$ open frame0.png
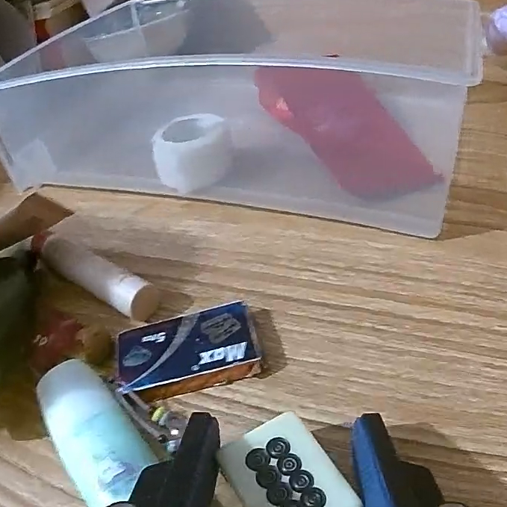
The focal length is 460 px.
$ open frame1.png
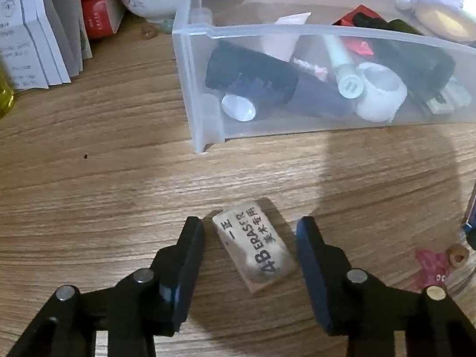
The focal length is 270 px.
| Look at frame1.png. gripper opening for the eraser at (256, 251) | 2.4 cm. |
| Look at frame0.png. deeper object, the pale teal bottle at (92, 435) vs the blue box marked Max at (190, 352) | The blue box marked Max. |
